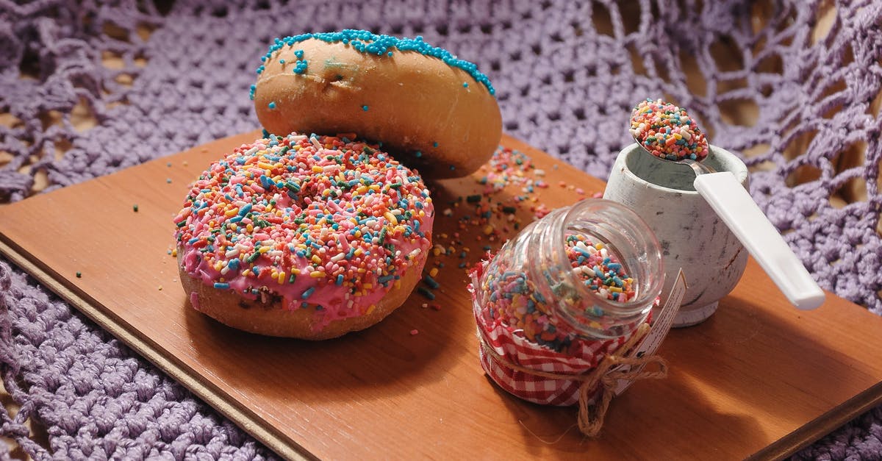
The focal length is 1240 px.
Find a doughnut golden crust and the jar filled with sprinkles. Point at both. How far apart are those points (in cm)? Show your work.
Doughnut golden crust: at (303, 236), depth ≈ 42.2 cm
Jar filled with sprinkles: at (564, 298), depth ≈ 38.7 cm
Gap in the image plane ≈ 8.7 cm
Depth gap = 42.2 - 38.7 = 3.5 cm
Total distance = √(gap in the image plane² + depth gap²) = √(8.7² + 3.5²) = 9.4 cm
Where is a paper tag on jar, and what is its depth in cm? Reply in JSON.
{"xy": [658, 327], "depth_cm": 40.7}
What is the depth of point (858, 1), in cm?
53.2
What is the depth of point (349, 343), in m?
0.436
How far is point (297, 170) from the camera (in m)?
0.452
